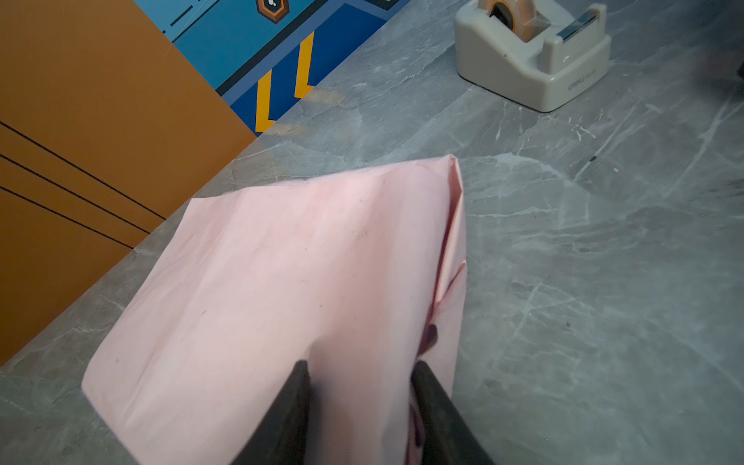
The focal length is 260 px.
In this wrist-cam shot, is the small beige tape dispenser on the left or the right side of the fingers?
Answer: right
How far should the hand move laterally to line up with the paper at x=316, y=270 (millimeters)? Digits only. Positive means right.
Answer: -19
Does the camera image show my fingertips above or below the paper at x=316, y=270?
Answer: Below.
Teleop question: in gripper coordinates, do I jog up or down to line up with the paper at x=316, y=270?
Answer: up
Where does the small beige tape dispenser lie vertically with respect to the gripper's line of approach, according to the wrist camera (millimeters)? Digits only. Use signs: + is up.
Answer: 109
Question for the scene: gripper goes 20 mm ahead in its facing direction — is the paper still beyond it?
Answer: Yes.
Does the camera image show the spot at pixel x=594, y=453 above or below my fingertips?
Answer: Below.
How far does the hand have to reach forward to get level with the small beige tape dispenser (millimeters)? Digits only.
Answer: 161
